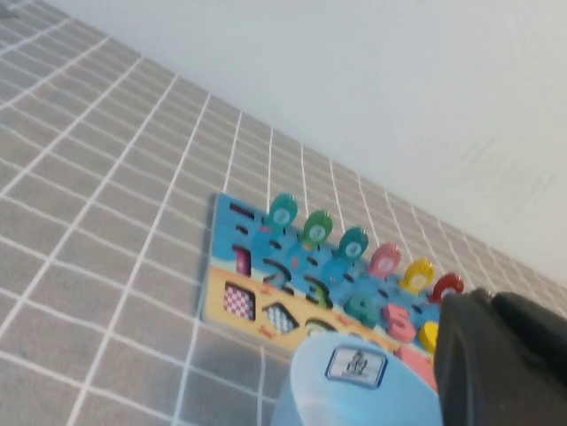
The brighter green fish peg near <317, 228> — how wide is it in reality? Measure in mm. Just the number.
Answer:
25
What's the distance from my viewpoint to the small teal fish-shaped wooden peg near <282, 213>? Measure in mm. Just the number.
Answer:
487
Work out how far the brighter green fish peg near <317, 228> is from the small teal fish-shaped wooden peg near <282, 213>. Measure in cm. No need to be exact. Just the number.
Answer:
4
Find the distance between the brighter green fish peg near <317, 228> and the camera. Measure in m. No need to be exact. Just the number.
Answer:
0.49
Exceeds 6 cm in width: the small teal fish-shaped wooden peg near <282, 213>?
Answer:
no
